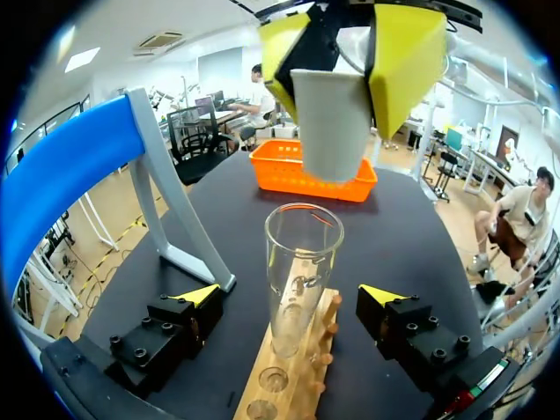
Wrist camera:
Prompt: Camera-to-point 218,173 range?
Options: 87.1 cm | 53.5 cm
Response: 53.5 cm

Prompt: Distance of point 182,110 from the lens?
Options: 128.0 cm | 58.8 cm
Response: 128.0 cm

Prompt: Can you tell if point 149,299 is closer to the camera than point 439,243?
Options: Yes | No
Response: Yes

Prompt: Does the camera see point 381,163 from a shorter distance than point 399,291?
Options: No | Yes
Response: No

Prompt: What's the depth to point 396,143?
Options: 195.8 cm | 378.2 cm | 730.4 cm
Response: 378.2 cm

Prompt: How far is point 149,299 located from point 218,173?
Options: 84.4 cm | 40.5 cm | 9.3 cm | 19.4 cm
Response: 40.5 cm

